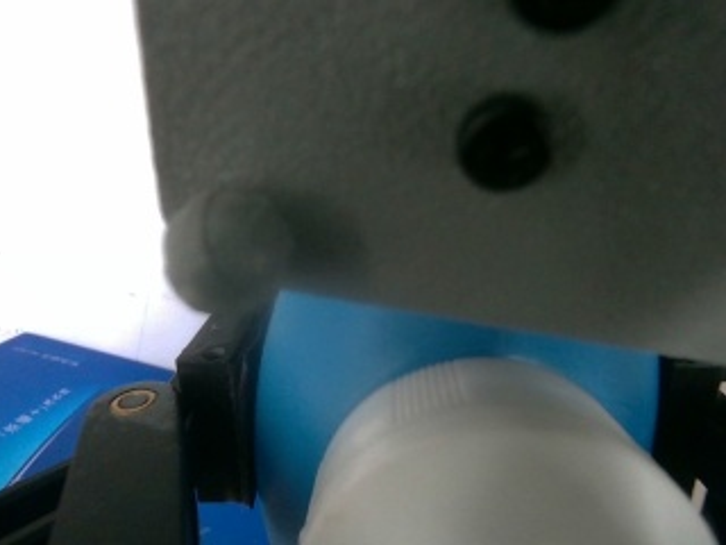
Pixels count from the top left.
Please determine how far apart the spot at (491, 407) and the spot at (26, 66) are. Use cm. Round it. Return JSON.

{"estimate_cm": 39}

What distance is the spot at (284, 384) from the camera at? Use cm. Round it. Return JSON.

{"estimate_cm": 8}

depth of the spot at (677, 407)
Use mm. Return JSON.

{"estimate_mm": 75}

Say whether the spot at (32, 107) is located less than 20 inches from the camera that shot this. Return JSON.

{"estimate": true}

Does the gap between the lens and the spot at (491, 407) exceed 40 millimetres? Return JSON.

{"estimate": true}

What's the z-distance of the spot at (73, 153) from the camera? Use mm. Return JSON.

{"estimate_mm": 343}

